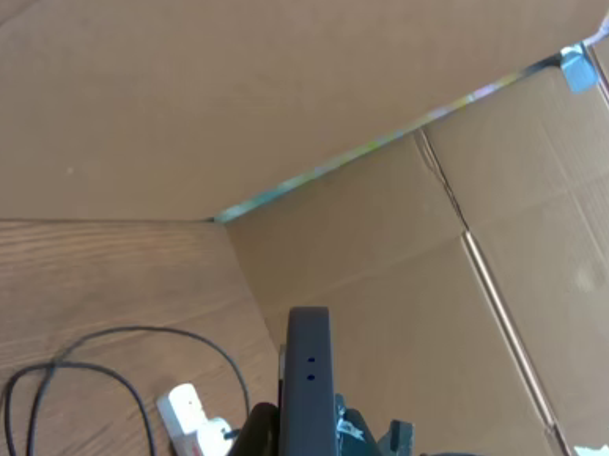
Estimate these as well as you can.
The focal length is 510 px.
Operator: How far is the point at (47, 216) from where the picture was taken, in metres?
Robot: 0.623 metres
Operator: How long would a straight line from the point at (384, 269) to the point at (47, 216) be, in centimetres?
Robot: 59.5 centimetres
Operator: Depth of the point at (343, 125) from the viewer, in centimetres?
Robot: 78.3 centimetres
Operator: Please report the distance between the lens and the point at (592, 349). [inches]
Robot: 34.3 inches
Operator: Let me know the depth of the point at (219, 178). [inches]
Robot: 31.0 inches
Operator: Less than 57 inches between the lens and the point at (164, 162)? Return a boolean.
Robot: true
